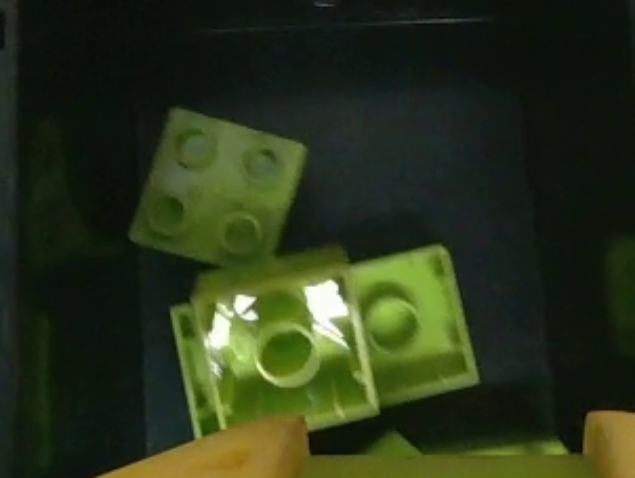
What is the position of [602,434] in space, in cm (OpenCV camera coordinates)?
(2.9, 2.0, 8.3)

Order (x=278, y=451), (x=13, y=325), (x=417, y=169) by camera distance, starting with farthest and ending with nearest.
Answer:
(x=417, y=169)
(x=13, y=325)
(x=278, y=451)

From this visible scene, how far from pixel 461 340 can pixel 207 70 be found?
0.09 m

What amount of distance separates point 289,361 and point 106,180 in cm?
5.4

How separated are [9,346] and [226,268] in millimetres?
60

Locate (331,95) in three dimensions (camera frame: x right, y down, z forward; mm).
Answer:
(4, -37, 208)

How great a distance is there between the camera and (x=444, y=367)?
0.19m

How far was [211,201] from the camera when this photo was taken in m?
0.19

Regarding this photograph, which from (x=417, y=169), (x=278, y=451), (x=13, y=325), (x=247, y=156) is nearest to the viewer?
(x=278, y=451)

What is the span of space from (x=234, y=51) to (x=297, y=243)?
0.05 meters

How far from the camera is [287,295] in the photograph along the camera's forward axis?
17.2 centimetres

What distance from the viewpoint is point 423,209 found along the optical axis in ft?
0.68

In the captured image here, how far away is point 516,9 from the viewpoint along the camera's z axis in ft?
0.65

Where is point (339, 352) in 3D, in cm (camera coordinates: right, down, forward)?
(0.5, 2.3, 17.3)

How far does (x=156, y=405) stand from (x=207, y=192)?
53 millimetres

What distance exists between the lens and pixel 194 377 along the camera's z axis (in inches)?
7.37

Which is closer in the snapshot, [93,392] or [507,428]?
[93,392]

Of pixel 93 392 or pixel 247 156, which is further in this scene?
pixel 247 156

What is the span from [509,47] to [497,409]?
92 millimetres

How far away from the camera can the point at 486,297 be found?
0.671 feet

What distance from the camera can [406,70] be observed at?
0.21 meters

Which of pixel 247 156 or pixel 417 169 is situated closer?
pixel 247 156

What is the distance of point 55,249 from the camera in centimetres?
14.7
